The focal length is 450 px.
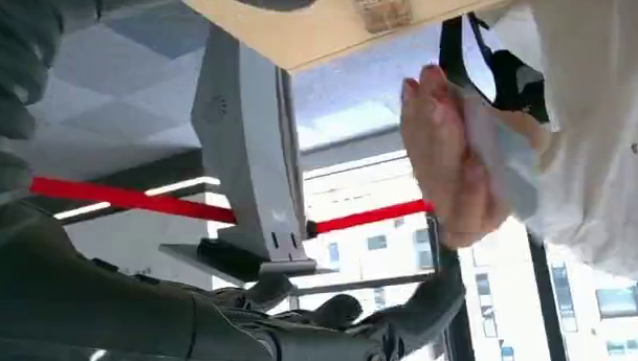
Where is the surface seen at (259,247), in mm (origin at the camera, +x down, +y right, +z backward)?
(189, -165, -1268)

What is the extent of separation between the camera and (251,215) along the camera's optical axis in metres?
1.29

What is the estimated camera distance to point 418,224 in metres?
3.27

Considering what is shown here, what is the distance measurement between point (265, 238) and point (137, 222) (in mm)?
2434

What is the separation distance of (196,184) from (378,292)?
1547 millimetres

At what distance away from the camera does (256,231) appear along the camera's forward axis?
4.196 ft

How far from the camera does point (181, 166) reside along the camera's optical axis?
130.26 inches

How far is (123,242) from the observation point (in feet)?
11.28

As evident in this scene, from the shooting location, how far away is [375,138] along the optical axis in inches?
134.83

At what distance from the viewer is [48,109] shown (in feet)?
7.75

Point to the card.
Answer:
(500, 156)

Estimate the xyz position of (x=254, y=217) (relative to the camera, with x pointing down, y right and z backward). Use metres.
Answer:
(0.105, -0.181, -1.286)

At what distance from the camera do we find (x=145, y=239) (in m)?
3.35
